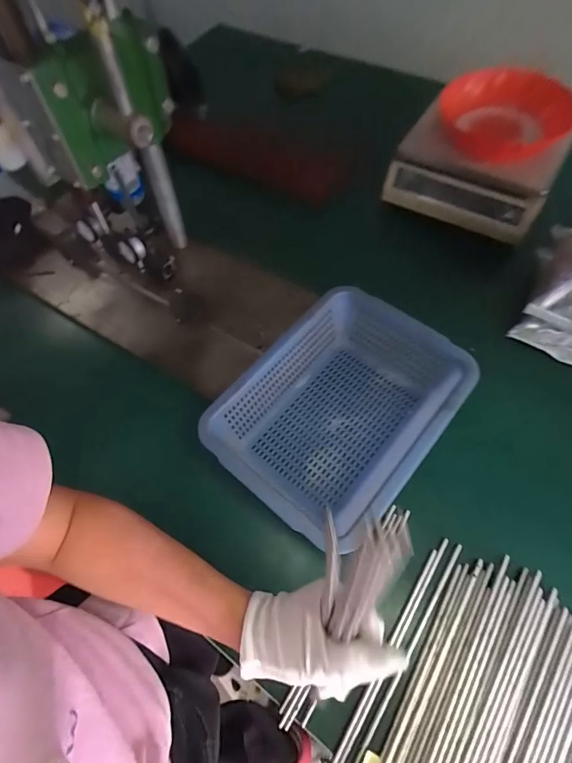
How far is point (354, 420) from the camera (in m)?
0.460
